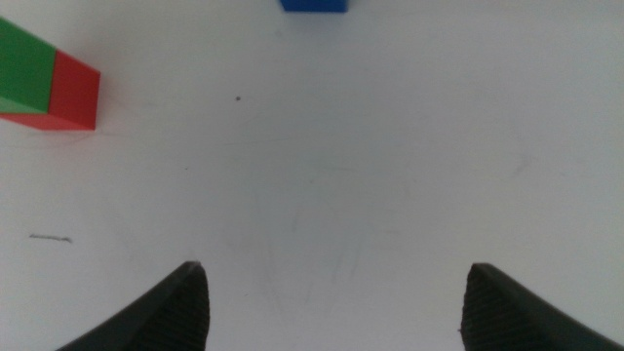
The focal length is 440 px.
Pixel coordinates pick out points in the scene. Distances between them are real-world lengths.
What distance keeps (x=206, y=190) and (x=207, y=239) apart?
0.04m

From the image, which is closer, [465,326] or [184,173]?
[465,326]

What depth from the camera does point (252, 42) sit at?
1.138 feet

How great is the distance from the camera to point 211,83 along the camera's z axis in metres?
0.35

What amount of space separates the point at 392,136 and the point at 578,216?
0.13 metres

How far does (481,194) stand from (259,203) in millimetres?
156

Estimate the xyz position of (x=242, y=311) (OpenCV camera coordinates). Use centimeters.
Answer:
(-4.5, 9.6, 31.7)

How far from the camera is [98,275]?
0.34 metres

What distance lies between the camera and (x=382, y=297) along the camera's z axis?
0.991 feet

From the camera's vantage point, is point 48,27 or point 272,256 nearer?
point 272,256

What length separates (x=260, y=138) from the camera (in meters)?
0.33

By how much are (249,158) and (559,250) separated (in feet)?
0.72

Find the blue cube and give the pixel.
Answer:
(314, 5)

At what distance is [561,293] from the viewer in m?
0.28

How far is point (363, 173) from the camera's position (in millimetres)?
317

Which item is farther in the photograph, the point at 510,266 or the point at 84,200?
the point at 84,200

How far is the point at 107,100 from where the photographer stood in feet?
1.18

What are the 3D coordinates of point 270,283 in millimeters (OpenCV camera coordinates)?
(-25, 76, 316)
